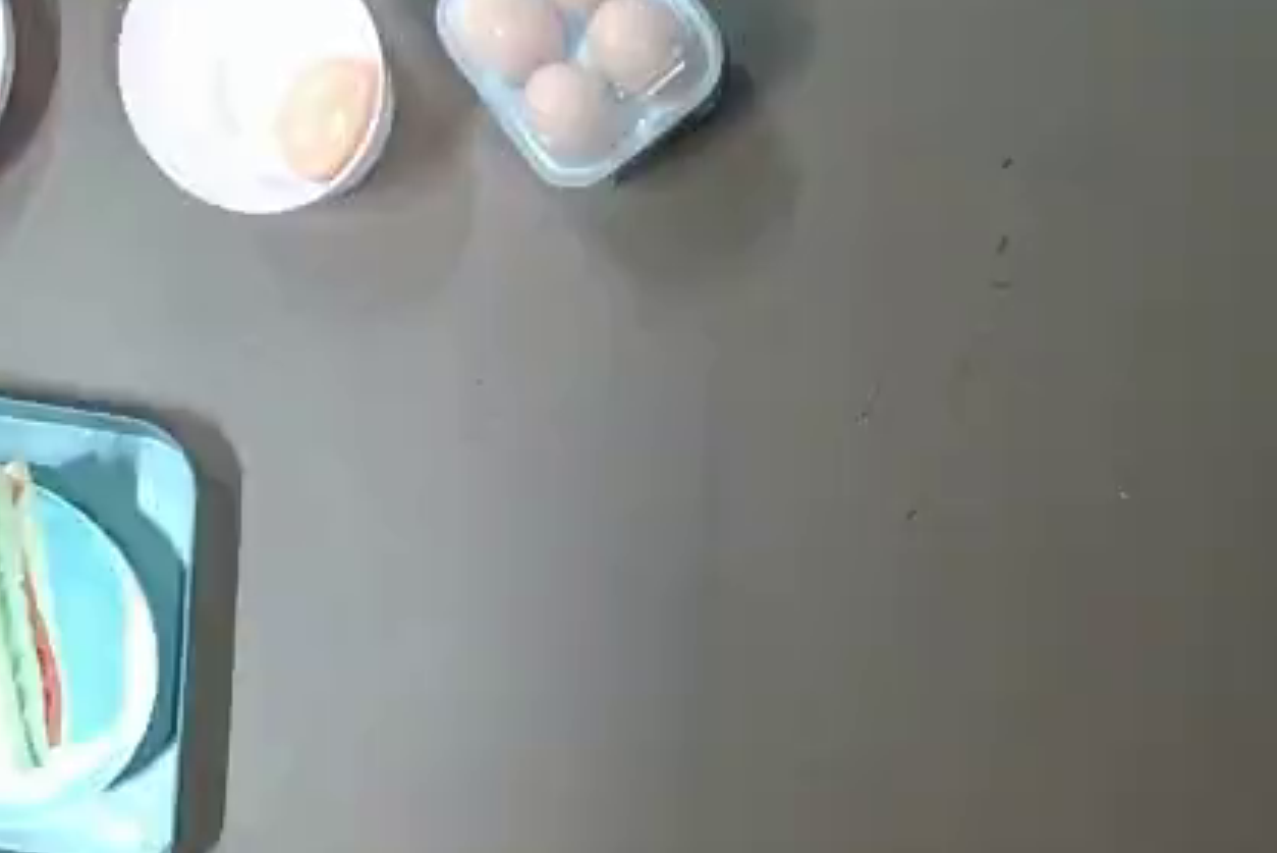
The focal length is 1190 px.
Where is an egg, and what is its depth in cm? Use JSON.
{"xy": [511, 29], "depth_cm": 50.1}
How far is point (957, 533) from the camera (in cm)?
59.0
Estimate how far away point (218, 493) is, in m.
0.59
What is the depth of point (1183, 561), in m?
0.59
